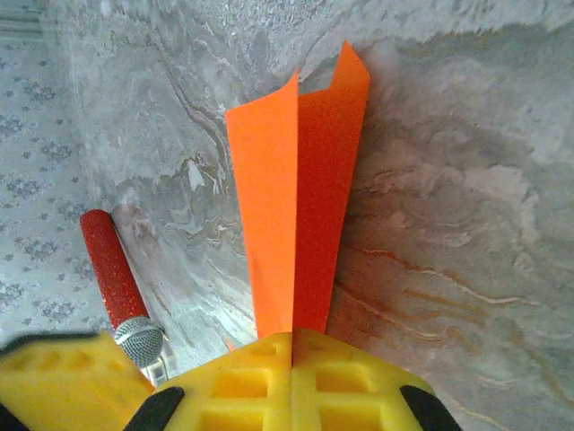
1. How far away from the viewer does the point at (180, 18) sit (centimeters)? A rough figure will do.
around 17 cm
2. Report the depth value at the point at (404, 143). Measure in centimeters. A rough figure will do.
around 9 cm
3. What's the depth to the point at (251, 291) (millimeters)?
around 180 mm
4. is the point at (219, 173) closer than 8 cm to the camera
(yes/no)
no
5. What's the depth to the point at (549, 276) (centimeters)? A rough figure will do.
around 7 cm
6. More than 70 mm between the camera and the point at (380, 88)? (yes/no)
yes
